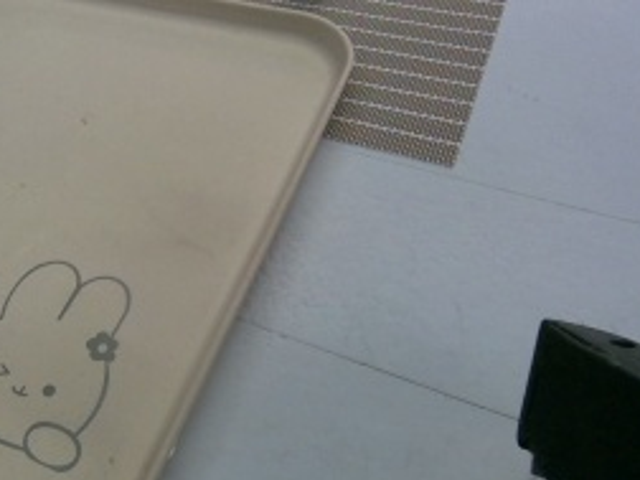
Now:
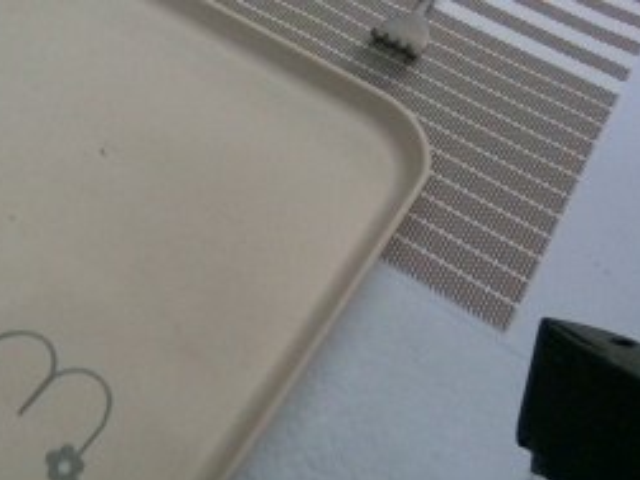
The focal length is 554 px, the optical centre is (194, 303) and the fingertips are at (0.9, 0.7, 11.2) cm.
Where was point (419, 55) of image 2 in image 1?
out of view
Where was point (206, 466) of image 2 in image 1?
[217, 321]
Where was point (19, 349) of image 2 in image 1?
[48, 274]
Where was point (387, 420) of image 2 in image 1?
[362, 256]
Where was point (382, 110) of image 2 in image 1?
[305, 27]
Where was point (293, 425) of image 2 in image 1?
[283, 278]
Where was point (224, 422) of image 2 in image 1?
[224, 287]
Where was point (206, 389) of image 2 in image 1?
[205, 267]
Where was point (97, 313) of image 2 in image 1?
[105, 235]
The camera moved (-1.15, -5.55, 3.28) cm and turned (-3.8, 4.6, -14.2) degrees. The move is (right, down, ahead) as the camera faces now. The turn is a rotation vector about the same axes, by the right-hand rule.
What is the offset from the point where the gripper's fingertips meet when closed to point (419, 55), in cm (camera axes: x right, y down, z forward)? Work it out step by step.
In image 1: out of view, so can't triangulate
Depth ~ 25.8 cm
Right of the camera ~ 10.6 cm
Down from the camera ~ -11.7 cm
Offset = (right, down, depth) - fingertips = (10.6, -11.7, 25.8) - (0.9, 0.7, 11.2) = (9.7, -12.4, 14.6) cm
Between the fingers? no
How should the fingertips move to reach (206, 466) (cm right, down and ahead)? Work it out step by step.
In image 1: (217, 321)
Lens distortion: small
With the camera's turn undone = (217, 321) rotated by (3.8, -4.6, 14.2) degrees = (172, 284)
Parallax in y = 284 - 466 = -182 px
Pixels from centre = 284 - 303 = -19 px
Depth = (focal length * move down - pixels from centre * move ahead) / parallax = (554 * (-5.55) - (-19) * 3.28) / (-182) = (-3074.7 - (-62.32)) / (-182) = -3012.38 / (-182) = 16.6 cm
Right of the camera = (x - centre x) * depth / focal length = (206 - 194) * 16.6 / 554 = 0.4 cm
Down from the camera = (y - centre y) * depth / focal length = (466 - 303) * 16.6 / 554 = 4.9 cm
Offset = (right, down, depth) - fingertips = (0.4, 4.9, 16.6) - (0.9, 0.7, 11.2) = (-0.5, 4.2, 5.4) cm
Between the fingers? no
